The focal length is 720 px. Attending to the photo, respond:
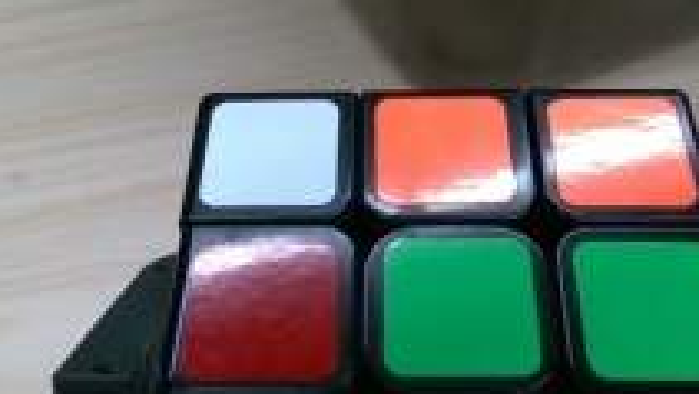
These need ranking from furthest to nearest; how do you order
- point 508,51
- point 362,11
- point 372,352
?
1. point 362,11
2. point 508,51
3. point 372,352

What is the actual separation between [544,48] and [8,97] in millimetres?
151

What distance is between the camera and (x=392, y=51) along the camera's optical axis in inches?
8.49

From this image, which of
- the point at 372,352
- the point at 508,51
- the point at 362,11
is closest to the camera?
the point at 372,352

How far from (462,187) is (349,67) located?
14.6 cm

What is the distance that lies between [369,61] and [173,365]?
16.3 cm

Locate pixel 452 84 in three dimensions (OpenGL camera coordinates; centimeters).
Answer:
(2.9, 3.1, -20.5)

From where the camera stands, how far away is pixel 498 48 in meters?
0.188

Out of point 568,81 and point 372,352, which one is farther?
point 568,81

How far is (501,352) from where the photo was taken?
6.2 cm

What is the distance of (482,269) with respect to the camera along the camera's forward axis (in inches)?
2.63

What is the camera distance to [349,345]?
6.3 centimetres

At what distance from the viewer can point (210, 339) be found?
0.065 m

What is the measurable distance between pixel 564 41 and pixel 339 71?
0.208ft

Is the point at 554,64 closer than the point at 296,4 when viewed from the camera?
Yes

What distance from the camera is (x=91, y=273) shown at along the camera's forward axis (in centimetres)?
17.5

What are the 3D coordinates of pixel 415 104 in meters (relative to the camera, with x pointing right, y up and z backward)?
(0.007, 0.010, -0.080)

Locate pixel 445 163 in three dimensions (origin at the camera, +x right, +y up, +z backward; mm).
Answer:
(10, 3, -75)

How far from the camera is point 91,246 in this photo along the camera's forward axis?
0.179m

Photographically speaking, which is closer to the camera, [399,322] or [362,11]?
[399,322]

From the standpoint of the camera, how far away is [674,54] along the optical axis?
0.213 metres

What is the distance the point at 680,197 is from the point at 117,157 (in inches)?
6.22
